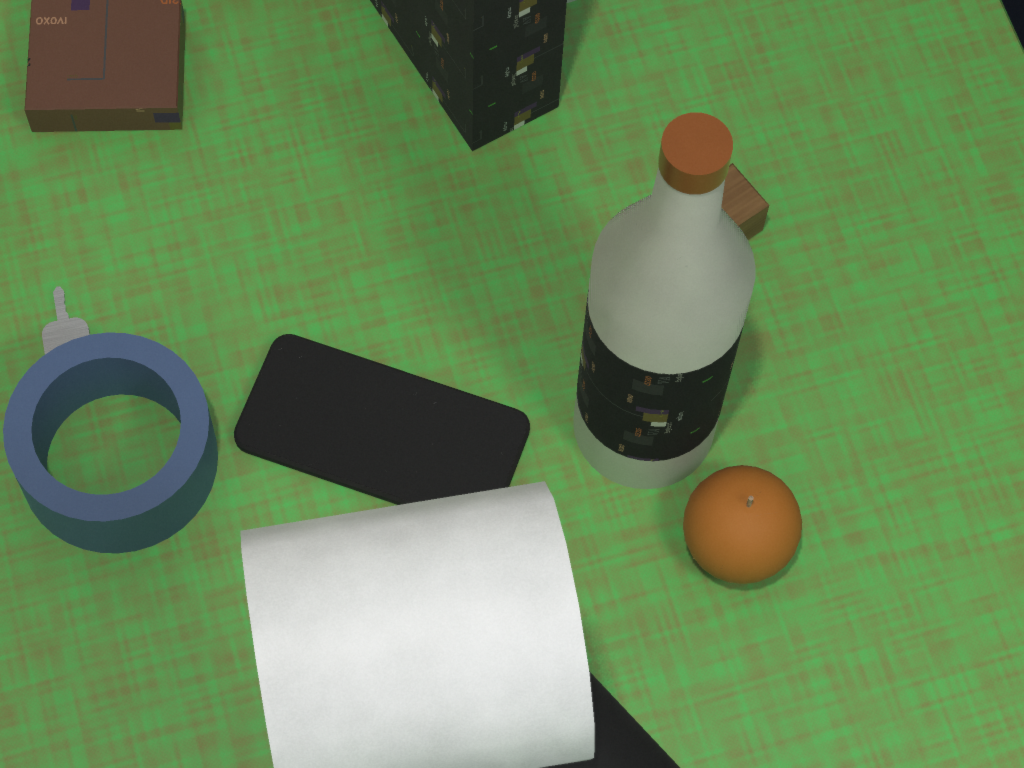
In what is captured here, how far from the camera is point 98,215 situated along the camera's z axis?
4.182 ft

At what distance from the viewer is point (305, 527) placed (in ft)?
2.770

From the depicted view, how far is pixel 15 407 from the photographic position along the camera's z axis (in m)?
1.175

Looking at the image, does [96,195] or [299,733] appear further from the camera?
[96,195]

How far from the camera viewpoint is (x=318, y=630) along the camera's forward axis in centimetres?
80.5

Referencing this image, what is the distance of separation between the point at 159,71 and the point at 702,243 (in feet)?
1.341

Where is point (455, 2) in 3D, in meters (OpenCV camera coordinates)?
(-0.029, -0.197, 1.185)

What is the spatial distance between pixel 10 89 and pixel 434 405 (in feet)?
1.030

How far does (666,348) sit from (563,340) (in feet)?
0.662

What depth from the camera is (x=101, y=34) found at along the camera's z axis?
1.292m

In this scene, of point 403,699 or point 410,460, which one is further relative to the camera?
point 410,460

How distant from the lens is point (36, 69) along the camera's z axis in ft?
4.205

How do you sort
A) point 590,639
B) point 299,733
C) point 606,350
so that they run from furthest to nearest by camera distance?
1. point 590,639
2. point 606,350
3. point 299,733

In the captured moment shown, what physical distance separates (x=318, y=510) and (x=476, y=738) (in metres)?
0.404

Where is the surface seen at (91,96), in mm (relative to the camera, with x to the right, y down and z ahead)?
(-234, -160, 1276)

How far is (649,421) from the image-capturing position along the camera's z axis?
1.132 m

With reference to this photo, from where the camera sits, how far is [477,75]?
1.223 m
